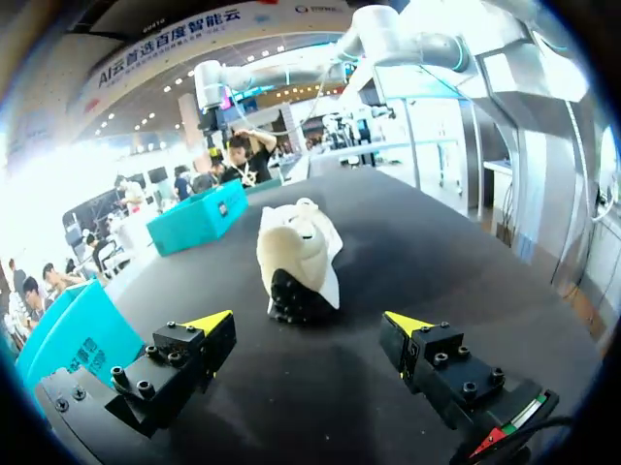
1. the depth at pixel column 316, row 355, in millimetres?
192
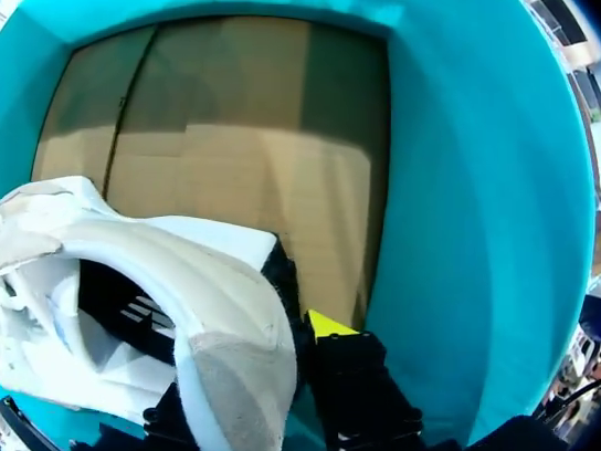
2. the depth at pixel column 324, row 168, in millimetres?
152
